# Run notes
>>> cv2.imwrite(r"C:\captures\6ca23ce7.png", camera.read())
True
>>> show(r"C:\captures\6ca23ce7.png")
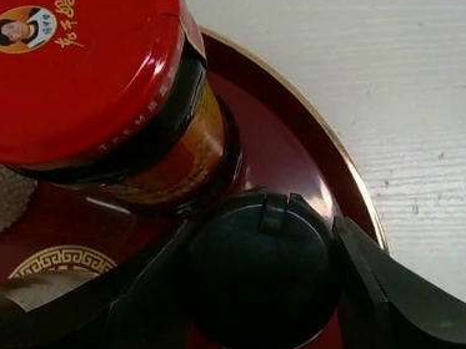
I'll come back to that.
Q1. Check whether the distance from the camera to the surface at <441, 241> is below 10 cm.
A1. no

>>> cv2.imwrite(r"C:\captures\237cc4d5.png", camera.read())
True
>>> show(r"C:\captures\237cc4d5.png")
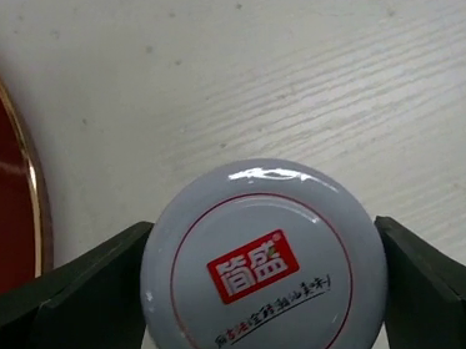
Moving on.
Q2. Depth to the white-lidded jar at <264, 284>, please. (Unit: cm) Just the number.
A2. 11.0

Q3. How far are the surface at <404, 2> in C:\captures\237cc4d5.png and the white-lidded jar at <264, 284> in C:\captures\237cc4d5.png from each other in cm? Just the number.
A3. 16.4

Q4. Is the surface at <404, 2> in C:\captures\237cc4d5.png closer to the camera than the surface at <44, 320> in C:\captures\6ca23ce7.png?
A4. no

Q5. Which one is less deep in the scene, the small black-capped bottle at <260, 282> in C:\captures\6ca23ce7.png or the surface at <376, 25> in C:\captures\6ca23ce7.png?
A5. small black-capped bottle at <260, 282> in C:\captures\6ca23ce7.png

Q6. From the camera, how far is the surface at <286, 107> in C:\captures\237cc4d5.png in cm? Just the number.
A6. 21.9

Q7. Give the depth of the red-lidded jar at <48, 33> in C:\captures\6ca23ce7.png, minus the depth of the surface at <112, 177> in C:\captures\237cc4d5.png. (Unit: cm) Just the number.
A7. -11.2

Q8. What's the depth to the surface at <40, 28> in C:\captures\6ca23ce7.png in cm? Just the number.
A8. 11.5

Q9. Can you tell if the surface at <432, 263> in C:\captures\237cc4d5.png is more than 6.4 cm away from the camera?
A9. yes

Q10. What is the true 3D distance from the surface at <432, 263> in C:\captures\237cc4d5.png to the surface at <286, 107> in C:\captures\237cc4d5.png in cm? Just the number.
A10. 13.0

